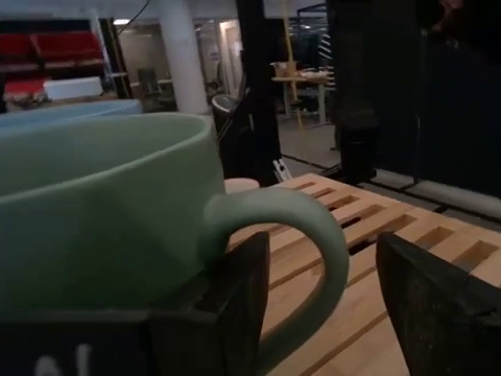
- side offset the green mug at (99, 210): left by 50 millimeters
